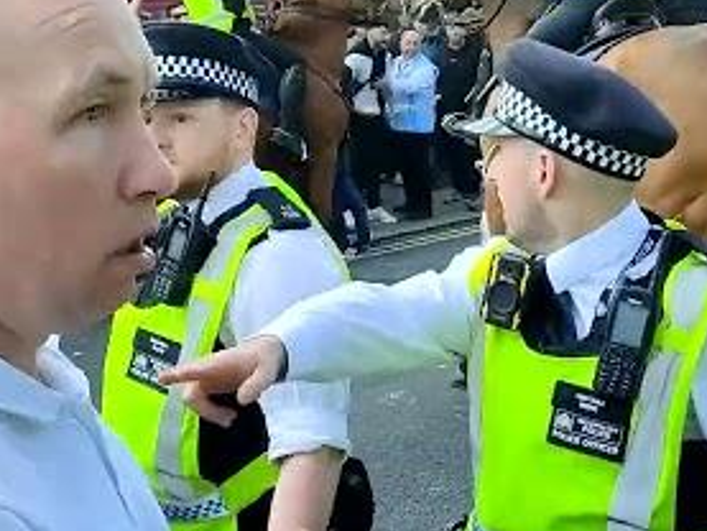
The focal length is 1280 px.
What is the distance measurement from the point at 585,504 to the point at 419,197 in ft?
28.2

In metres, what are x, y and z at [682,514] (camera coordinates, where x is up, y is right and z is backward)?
(-0.38, 0.51, -1.97)

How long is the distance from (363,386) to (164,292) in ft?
12.9

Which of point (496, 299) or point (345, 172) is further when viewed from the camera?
point (345, 172)

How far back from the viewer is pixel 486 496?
2.03 m

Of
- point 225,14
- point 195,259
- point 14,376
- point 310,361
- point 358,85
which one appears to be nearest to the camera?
point 14,376

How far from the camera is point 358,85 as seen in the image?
33.6ft

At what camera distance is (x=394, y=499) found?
479cm

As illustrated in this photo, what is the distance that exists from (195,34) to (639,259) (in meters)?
0.97

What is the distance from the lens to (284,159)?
7.12 m

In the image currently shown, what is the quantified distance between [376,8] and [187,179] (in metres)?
5.57

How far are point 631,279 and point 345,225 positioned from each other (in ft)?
25.0

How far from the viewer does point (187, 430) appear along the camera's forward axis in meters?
2.26

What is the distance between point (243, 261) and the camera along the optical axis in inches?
89.7

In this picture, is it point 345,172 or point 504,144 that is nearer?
point 504,144

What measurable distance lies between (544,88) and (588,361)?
425 millimetres

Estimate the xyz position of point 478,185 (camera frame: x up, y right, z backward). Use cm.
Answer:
(71, 110, -1115)

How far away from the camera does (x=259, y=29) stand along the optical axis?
814cm

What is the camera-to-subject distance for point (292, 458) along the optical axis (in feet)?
6.49

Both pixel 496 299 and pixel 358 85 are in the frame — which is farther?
pixel 358 85

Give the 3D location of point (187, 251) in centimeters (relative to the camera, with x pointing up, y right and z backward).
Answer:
(3, -30, -231)

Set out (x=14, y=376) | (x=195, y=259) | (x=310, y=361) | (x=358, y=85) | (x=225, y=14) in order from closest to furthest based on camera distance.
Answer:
1. (x=14, y=376)
2. (x=310, y=361)
3. (x=195, y=259)
4. (x=225, y=14)
5. (x=358, y=85)

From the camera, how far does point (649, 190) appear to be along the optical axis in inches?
189
